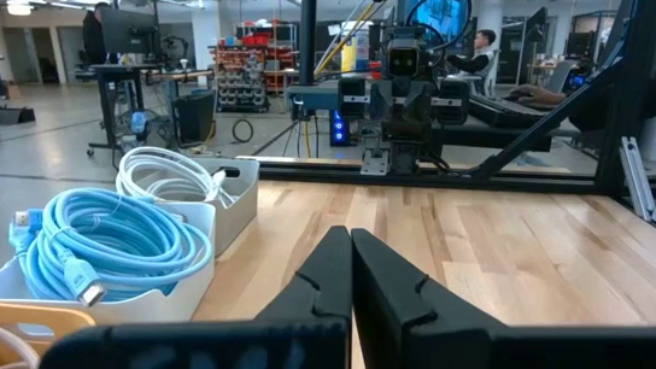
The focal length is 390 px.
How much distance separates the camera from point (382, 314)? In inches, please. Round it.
3
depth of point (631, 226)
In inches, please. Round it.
17
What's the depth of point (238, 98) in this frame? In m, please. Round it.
3.83
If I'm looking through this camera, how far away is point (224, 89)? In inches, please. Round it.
150
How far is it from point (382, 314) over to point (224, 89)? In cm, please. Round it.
399
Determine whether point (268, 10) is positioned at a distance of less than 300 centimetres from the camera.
no
